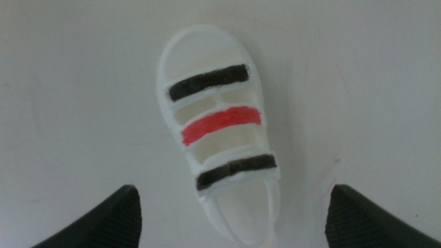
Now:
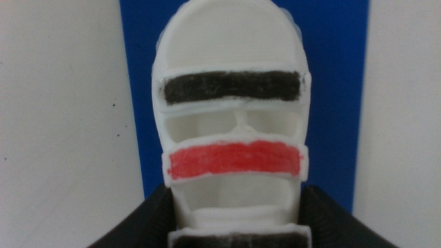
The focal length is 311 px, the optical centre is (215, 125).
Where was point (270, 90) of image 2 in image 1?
moved
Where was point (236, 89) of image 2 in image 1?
moved
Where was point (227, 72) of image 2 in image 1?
moved
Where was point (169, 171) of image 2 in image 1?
moved
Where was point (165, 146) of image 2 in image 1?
moved
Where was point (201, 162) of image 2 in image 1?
moved
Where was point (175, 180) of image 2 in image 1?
moved
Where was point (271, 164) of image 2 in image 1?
moved
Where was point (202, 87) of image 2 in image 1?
moved
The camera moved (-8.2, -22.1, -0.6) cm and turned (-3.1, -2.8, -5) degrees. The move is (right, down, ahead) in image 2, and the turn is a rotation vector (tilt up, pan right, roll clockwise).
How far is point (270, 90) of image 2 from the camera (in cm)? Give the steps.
Same point in image 1: it moved, so can't triangulate
Depth ≈ 8.9 cm
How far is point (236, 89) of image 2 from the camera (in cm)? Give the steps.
Same point in image 1: it moved, so can't triangulate
Depth ≈ 8.8 cm
